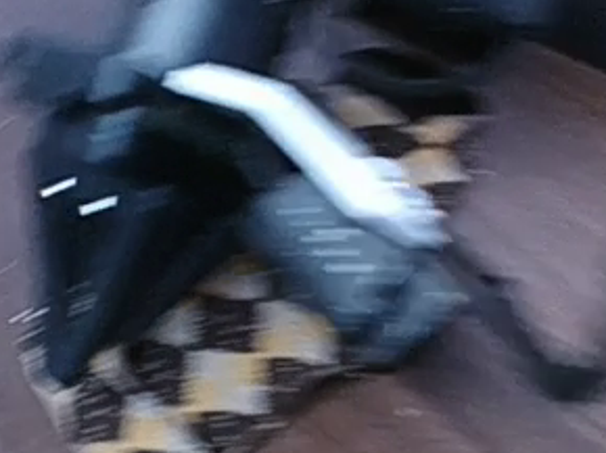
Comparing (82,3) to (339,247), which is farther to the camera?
(82,3)

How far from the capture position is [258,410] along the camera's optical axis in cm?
21.9

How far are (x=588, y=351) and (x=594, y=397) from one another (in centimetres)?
2.0

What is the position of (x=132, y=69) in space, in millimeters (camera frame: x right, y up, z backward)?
(-43, 40, -175)

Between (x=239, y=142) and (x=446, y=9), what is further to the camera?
(x=446, y=9)

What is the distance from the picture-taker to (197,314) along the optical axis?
0.808 feet

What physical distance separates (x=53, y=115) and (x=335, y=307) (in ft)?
0.362

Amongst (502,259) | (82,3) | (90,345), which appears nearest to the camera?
(90,345)

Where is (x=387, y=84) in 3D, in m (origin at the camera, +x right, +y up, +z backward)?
(0.039, 0.066, -0.324)

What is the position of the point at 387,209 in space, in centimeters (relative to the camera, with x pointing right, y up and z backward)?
(1.9, 0.4, -16.3)

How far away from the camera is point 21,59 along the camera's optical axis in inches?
7.67

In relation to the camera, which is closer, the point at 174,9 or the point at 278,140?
the point at 278,140

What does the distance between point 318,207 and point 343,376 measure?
86mm

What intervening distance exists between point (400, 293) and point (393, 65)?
0.617 feet

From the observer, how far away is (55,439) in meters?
0.217

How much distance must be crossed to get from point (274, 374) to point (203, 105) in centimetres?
9.3

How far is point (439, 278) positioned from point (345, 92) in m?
0.198

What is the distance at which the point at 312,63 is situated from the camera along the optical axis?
385 millimetres

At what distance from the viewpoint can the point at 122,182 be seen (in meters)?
0.193

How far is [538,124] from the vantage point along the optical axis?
342 mm

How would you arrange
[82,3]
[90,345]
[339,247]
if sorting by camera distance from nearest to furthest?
[339,247] < [90,345] < [82,3]

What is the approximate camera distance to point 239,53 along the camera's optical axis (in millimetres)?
201

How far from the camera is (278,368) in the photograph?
23.0 centimetres
